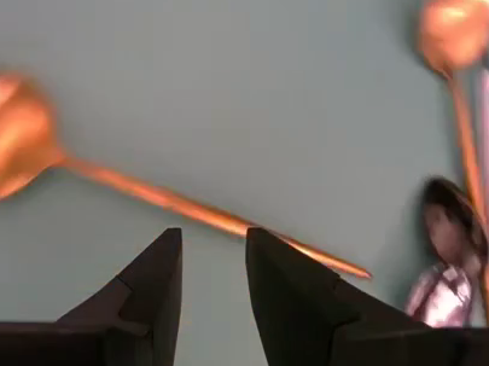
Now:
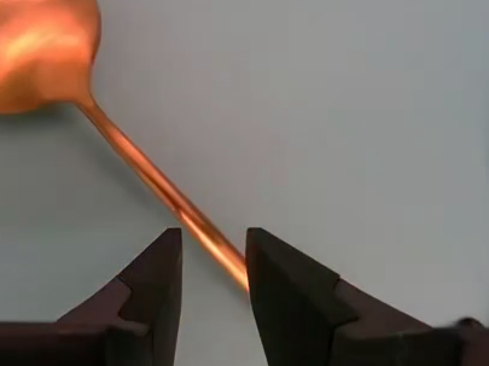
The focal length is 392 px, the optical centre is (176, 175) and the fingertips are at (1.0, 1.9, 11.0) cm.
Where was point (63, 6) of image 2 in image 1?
[20, 103]
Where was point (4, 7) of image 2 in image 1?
out of view
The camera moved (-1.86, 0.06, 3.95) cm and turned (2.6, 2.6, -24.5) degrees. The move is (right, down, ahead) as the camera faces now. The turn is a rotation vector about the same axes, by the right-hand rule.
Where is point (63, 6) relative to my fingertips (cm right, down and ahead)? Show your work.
Same point in image 1: (20, 103)
Lens distortion: small
Corrected for the turn = (20, 103) rotated by (-2.6, -2.6, 24.5) degrees = (42, 58)
Parallax in y = 58 - 6 = 52 px
Pixels from centre = 58 - 175 = -117 px
Depth = (focal length * move down - pixels from centre * move ahead) / parallax = (392 * 0.06 - (-117) * 3.95) / 52 = (23.52 - (-462.15)) / 52 = 485.67 / 52 = 9.3 cm
Right of the camera = (x - centre x) * depth / focal length = (63 - 176) * 9.3 / 392 = -2.7 cm
Down from the camera = (y - centre y) * depth / focal length = (6 - 175) * 9.3 / 392 = -4.0 cm
From the fingertips = (right, down, depth) - fingertips = (-2.7, -4.0, 9.3) - (1.0, 1.9, 11.0) = (-3.7, -5.9, -1.7) cm
Would closing now pinch that exact spot? no
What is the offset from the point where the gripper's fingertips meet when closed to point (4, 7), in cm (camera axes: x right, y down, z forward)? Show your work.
Same point in image 1: out of view, so can't triangulate
Depth: about 9.0 cm
Right of the camera = (x - centre x) * depth / focal length = (4 - 176) * 9.0 / 392 = -3.9 cm
Down from the camera = (y - centre y) * depth / focal length = (7 - 175) * 9.0 / 392 = -3.9 cm
From the fingertips = (right, down, depth) - fingertips = (-3.9, -3.9, 9.0) - (1.0, 1.9, 11.0) = (-4.9, -5.8, -2.0) cm
Would closing now pinch that exact spot? no
